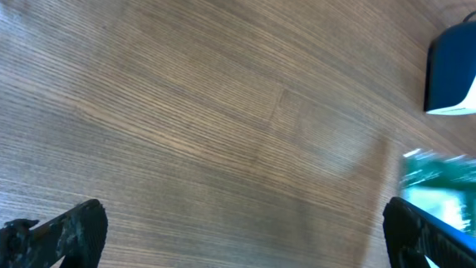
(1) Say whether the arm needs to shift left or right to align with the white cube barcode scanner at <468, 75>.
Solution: right
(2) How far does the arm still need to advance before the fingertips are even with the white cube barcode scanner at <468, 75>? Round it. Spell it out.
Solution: nine inches
